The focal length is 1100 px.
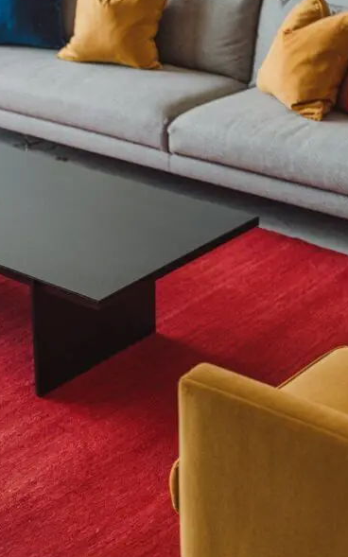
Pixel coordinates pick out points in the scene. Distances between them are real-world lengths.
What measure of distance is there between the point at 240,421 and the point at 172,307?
5.60ft

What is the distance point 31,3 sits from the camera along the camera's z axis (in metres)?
5.13

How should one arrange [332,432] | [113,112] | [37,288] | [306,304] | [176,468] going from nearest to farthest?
[332,432] < [176,468] < [37,288] < [306,304] < [113,112]

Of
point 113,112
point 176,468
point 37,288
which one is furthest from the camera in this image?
point 113,112

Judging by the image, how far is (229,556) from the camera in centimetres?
215

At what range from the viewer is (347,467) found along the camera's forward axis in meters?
1.89

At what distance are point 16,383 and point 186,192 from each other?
1.60 meters

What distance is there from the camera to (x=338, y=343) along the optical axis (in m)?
3.46

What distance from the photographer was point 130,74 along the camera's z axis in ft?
15.6

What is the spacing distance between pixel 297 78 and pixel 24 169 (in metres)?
1.16

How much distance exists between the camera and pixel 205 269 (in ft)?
13.0

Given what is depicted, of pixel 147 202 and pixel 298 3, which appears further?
pixel 298 3

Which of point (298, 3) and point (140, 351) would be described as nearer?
point (140, 351)

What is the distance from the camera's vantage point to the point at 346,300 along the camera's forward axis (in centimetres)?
372

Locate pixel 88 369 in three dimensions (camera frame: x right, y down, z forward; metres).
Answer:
(-0.26, 0.28, 3.33)

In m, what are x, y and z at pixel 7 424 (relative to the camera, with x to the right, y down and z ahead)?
(-0.47, 0.41, 3.06)

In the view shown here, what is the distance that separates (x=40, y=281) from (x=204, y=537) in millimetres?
1035

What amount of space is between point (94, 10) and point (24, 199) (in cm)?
164

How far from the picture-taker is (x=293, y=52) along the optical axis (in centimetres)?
424

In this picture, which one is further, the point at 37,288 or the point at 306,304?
the point at 306,304

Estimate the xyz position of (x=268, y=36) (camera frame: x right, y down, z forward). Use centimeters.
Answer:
(40, -103, 466)

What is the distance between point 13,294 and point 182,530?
1.74 m

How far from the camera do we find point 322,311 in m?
3.65
